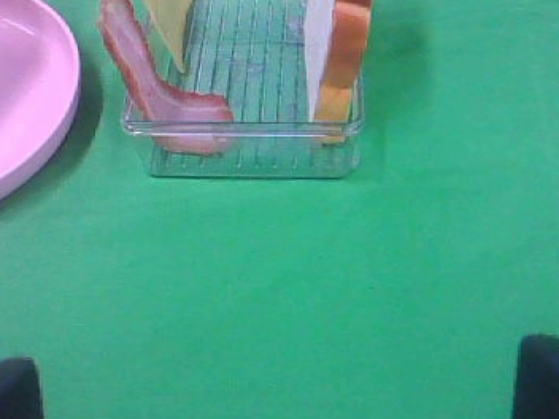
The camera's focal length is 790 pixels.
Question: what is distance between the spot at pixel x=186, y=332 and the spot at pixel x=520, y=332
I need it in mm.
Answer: 164 mm

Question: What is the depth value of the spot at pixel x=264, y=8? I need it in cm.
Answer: 56.0 cm

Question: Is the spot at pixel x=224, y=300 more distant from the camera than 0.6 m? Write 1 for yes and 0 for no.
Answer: 0

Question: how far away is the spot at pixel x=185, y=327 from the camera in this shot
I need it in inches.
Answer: 15.8 in

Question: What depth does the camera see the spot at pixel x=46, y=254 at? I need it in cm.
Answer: 43.2 cm

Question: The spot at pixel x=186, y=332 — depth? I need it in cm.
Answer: 39.9 cm

